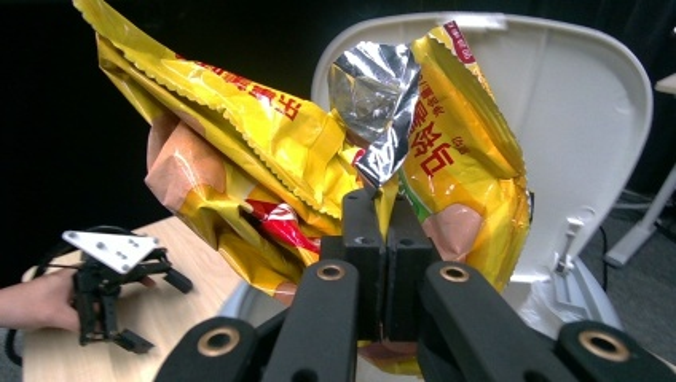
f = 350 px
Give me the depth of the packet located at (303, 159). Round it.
I'd say 0.12 meters.
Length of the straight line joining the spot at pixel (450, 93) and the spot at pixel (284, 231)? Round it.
Looks like 0.07 meters.
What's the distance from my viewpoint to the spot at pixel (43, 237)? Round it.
That's 1.02 meters.
